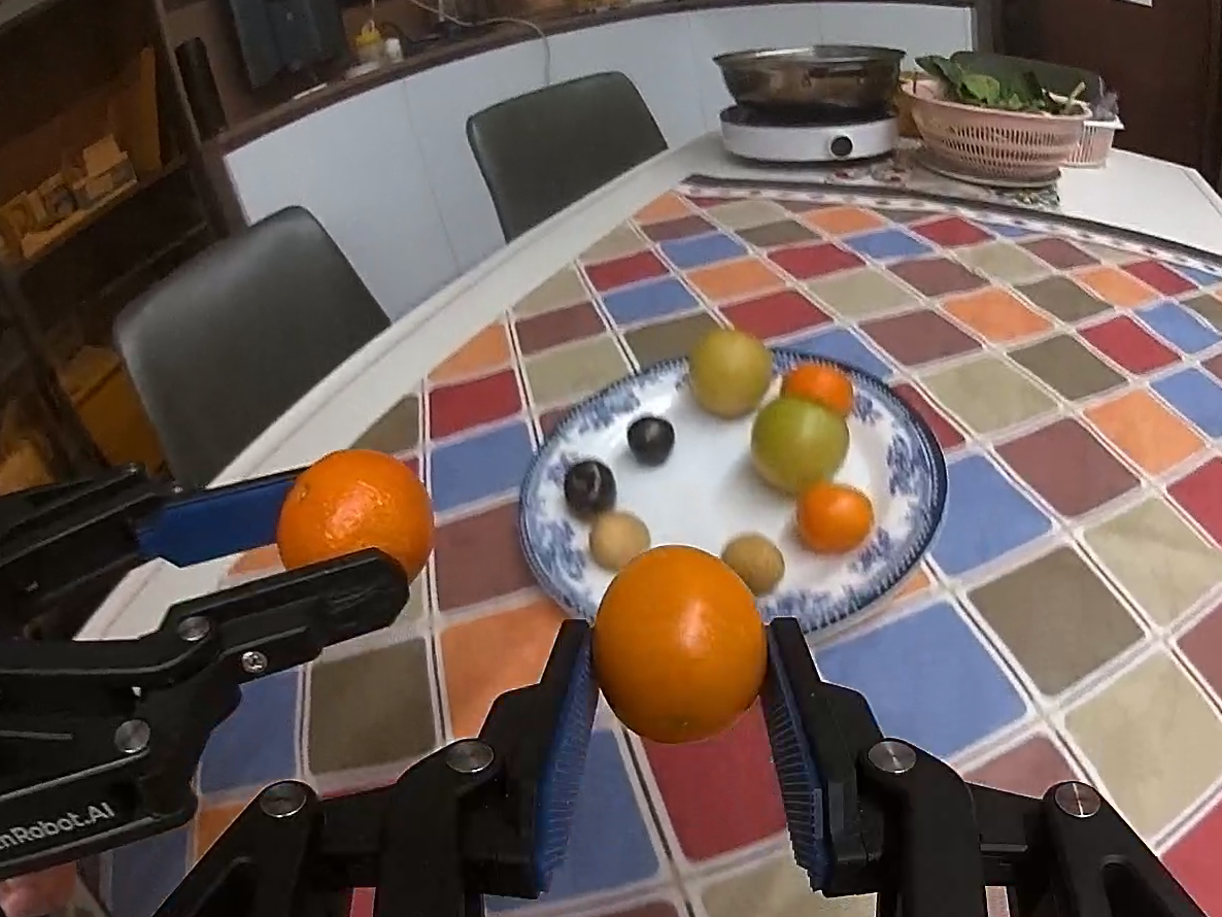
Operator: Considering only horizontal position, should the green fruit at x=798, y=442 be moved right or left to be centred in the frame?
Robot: left
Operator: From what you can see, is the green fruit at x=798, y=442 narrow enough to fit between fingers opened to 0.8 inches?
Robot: no
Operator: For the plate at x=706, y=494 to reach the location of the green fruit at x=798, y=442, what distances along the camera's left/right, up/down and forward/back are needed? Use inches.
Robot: 1.6 right, then 1.0 up, then 1.3 back
